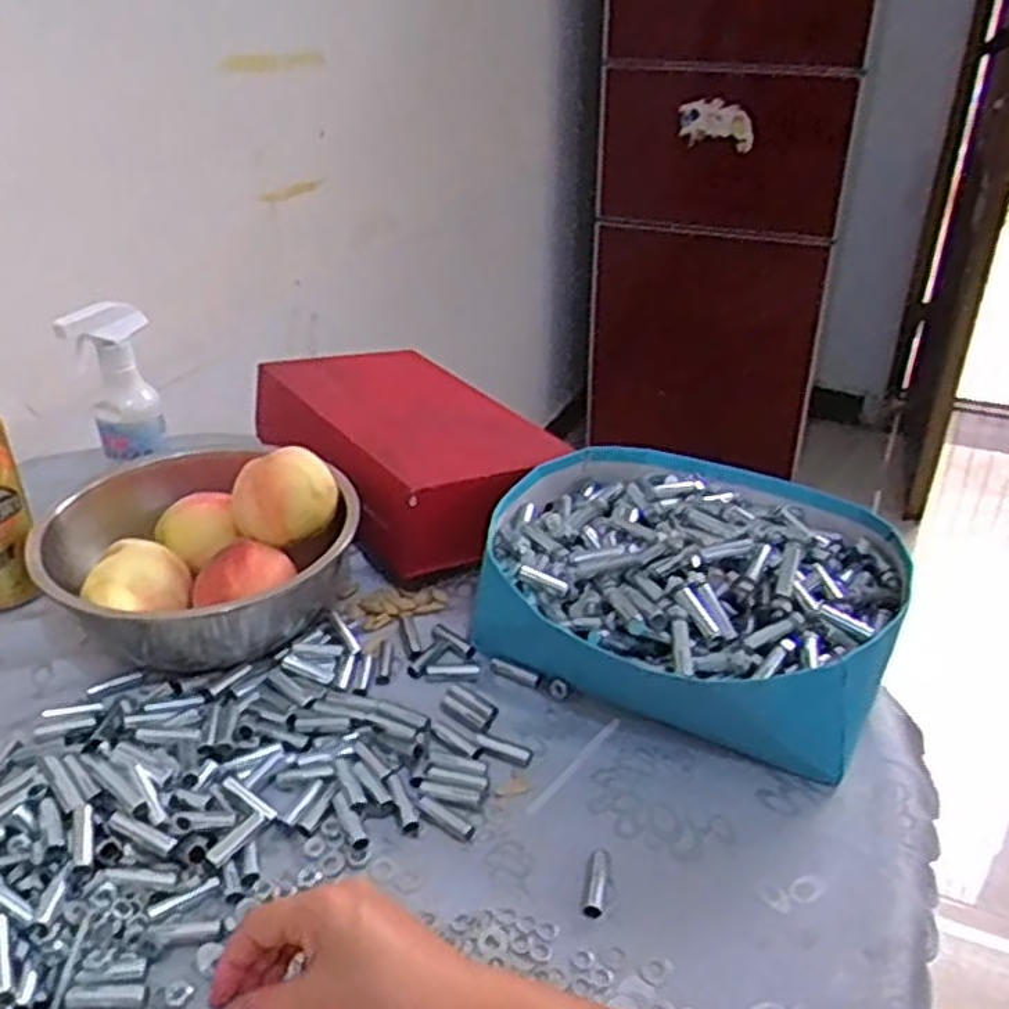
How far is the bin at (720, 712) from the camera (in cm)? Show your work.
Edges: (492, 512), (891, 660)
Actual span ≈ 32.2 cm
Span in the image = sqrt((891 - 492)^2 + (660 - 512)^2) = 426 px
Focal length ≈ 930 px
Distance from the camera = focal length * actual span / span in the image = 930 * 32.2 / 426 = 70.3 cm
